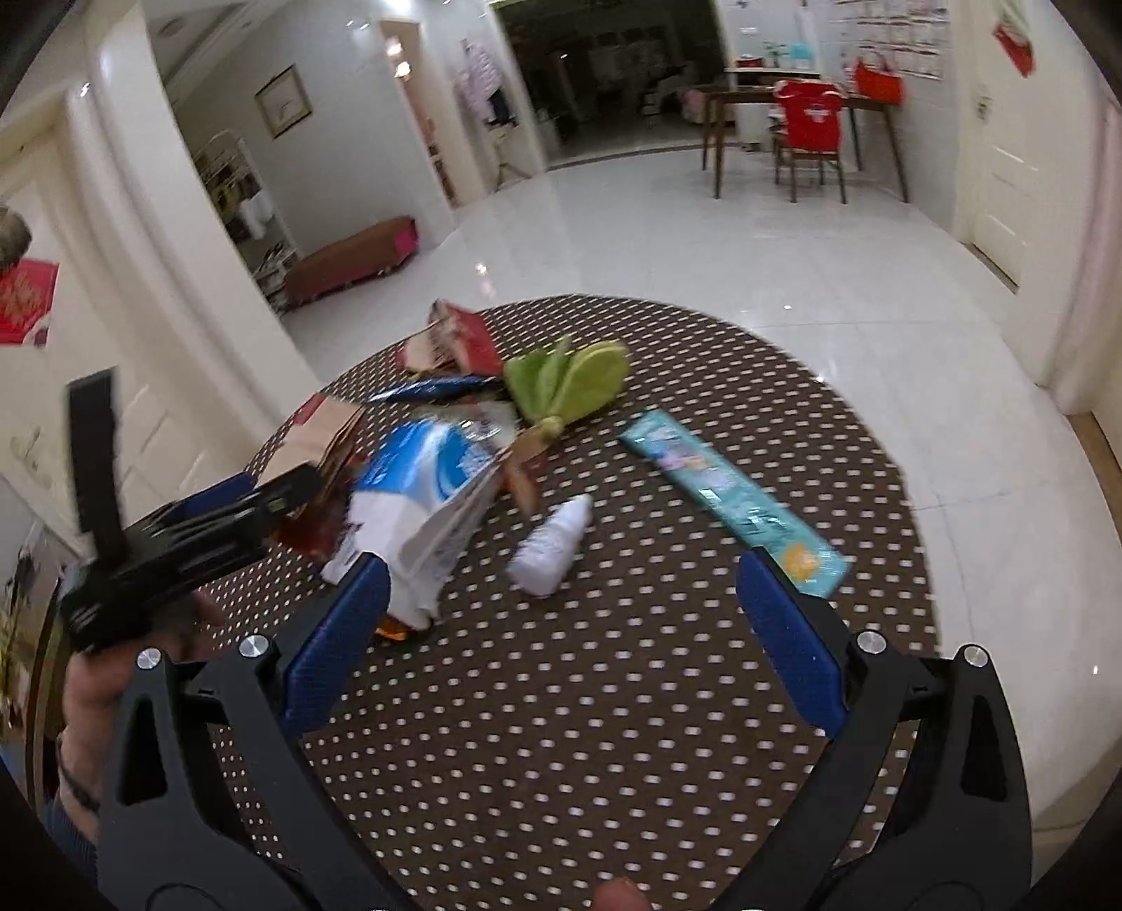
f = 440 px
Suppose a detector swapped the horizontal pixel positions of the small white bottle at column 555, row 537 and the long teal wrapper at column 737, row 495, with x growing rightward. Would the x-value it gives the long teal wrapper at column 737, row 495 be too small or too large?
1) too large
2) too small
2) too small
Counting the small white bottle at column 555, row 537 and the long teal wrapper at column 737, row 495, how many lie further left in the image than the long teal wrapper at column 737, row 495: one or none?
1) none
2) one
2) one
